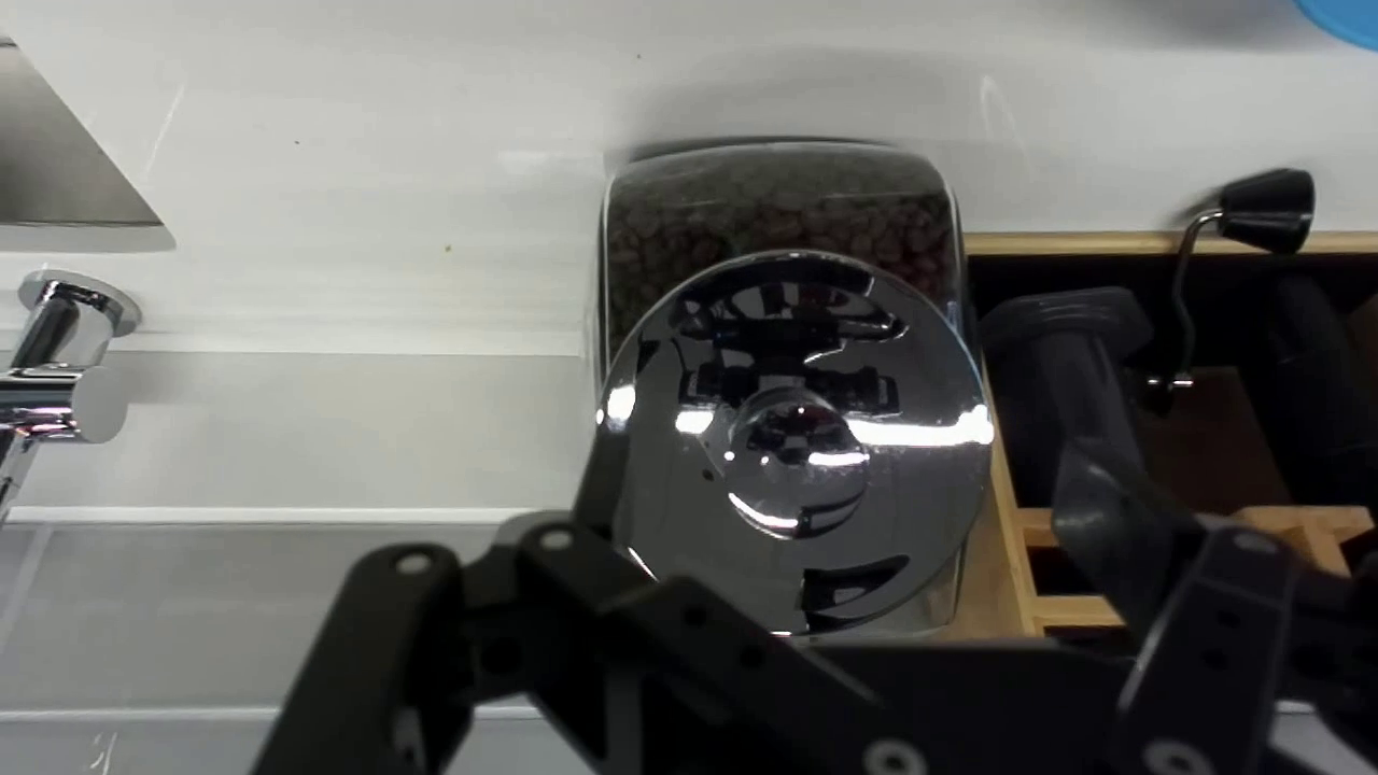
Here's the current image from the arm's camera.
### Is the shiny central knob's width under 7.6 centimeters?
yes

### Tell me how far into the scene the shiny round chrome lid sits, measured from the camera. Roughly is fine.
25 centimeters

